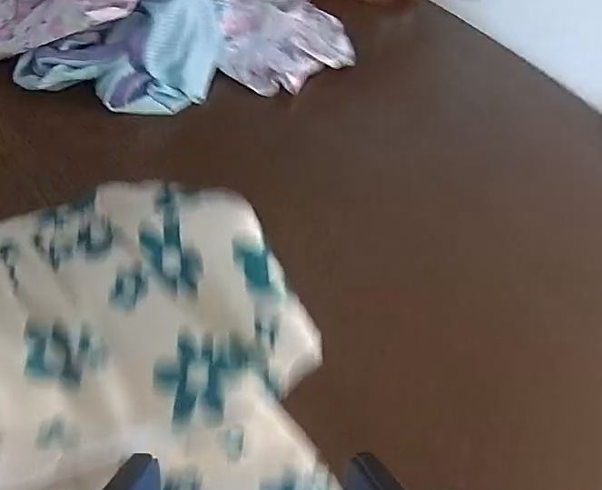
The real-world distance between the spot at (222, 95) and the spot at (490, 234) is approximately 214 mm.
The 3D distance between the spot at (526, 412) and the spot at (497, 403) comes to 18 mm.
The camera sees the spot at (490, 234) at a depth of 450 mm.
